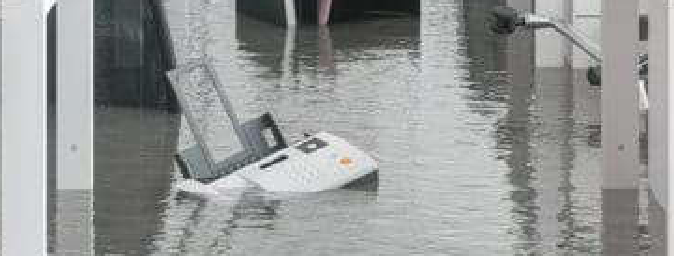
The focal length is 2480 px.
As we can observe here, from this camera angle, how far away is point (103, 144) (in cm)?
631

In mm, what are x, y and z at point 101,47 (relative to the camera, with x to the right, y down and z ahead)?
(-636, -217, 6706)

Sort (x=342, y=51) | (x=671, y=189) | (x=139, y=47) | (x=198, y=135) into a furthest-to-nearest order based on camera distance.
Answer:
1. (x=342, y=51)
2. (x=139, y=47)
3. (x=198, y=135)
4. (x=671, y=189)

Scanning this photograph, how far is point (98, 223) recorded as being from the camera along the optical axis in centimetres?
536

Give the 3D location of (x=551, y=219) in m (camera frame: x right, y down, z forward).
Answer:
(0.47, 0.20, 5.40)

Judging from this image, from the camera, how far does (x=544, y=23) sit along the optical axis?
6.65 meters

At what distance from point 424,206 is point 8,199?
52.4 inches

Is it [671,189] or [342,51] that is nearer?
[671,189]

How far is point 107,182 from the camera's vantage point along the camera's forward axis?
5820 mm

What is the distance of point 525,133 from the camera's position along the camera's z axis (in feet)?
21.2

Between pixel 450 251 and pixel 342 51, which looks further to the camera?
pixel 342 51

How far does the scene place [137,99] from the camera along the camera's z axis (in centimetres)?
683

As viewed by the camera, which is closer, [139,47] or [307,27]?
[139,47]

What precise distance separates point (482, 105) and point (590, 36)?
1.40ft

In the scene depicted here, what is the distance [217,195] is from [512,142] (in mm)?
982

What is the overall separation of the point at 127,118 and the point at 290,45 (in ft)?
4.87

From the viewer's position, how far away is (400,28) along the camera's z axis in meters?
8.50

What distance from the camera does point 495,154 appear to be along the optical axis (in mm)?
6166

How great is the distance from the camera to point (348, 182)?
5.79 meters

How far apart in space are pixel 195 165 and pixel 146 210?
0.32 metres

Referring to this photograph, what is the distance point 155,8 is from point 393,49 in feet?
4.88

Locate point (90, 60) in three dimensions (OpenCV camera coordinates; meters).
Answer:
(-0.56, -0.15, 5.64)

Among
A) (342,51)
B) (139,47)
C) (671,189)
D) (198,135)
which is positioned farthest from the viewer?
(342,51)
